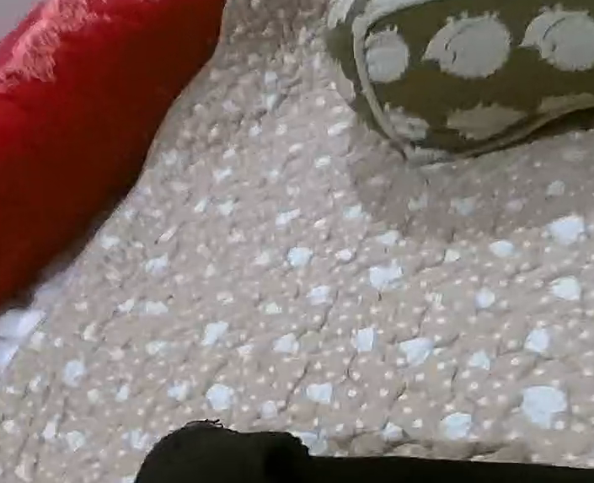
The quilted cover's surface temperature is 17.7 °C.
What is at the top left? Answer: A red cushion or padded fabric item
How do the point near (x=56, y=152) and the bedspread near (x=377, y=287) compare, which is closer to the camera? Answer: The bedspread.
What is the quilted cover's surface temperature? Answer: 17.7 °C
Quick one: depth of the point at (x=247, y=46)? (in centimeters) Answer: Roughly 47.3 cm.
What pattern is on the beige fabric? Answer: It has white blotches and small pale dots scattered over it.
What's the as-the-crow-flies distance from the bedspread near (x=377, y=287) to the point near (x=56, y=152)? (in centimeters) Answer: Roughly 28.7 cm.
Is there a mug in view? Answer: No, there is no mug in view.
